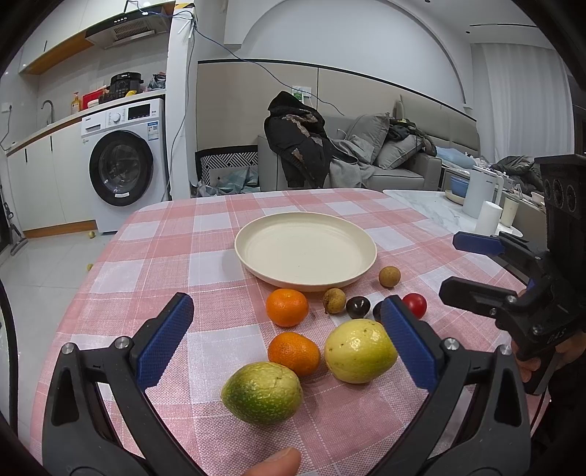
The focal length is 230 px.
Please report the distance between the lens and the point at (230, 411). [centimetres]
10.6 cm
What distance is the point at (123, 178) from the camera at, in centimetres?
125.9 cm
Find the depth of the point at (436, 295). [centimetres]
23.7 cm
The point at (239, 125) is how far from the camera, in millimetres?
1773 mm
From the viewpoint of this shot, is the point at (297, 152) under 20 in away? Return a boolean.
false
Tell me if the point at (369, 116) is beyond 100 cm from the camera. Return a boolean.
true
